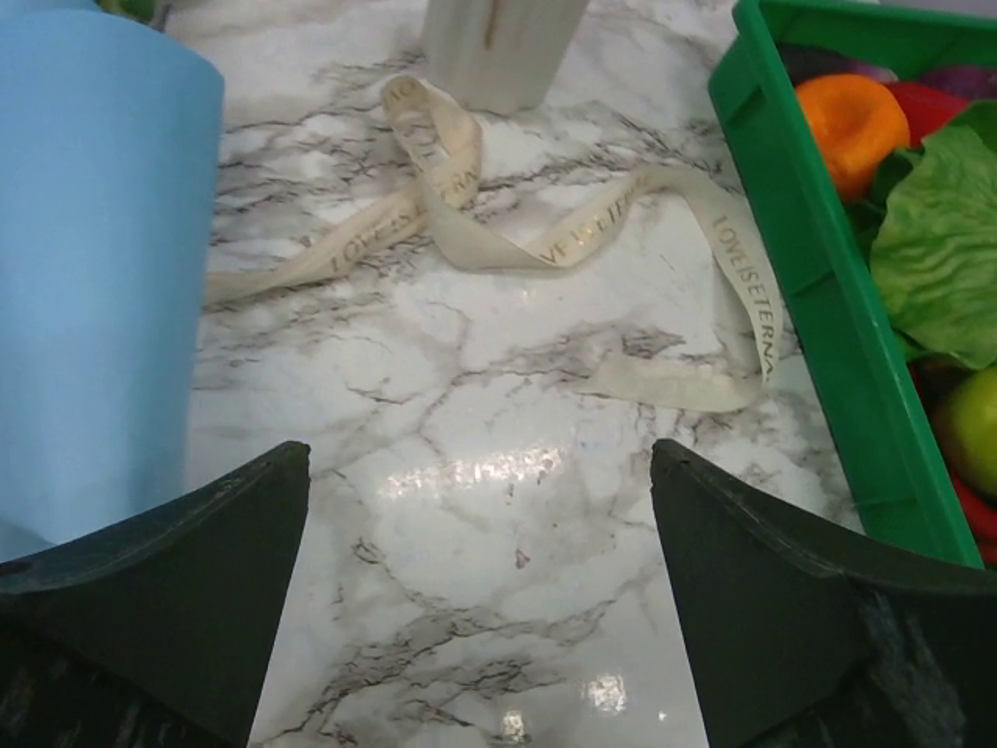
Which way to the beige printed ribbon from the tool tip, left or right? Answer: right
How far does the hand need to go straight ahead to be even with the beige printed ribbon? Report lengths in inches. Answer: 5.1
